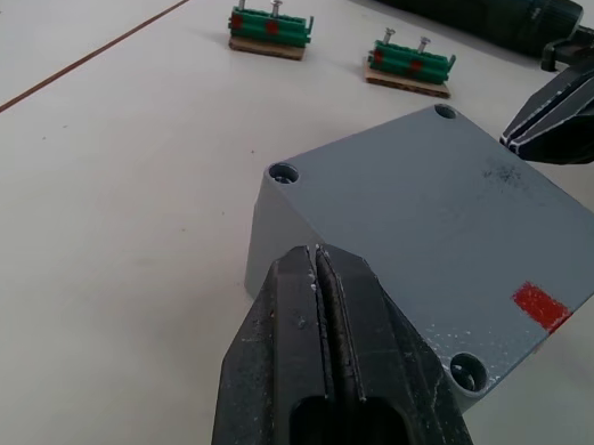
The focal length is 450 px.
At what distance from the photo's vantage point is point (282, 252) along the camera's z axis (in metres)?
0.12

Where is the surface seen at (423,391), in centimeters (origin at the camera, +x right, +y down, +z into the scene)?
(1.7, 2.3, 6.1)

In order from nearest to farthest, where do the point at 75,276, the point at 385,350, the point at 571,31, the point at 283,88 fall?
the point at 385,350
the point at 75,276
the point at 283,88
the point at 571,31

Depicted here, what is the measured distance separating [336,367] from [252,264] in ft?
0.26

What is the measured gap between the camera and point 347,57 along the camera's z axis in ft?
0.92

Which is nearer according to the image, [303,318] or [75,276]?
[303,318]

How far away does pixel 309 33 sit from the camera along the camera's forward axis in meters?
0.26

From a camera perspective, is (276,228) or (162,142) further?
(162,142)

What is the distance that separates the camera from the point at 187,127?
210 mm

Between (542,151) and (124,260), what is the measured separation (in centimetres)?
14.6

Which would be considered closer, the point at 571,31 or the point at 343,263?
the point at 343,263

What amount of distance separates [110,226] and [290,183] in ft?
0.27

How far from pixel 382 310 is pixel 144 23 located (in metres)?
0.25

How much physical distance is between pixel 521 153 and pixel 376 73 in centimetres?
13.2

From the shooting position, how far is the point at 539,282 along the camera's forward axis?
11.3 centimetres

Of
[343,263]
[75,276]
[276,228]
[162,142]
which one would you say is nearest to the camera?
[343,263]

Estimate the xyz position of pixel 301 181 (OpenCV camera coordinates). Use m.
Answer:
(0.001, -0.011, 0.119)

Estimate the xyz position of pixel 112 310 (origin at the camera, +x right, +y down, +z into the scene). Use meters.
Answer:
(-0.060, 0.029, 0.144)

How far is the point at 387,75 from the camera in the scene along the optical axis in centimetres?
26.5

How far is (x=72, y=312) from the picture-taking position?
142 millimetres

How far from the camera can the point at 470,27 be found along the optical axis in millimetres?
325

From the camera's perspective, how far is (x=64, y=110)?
20.2cm

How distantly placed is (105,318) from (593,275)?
0.14m
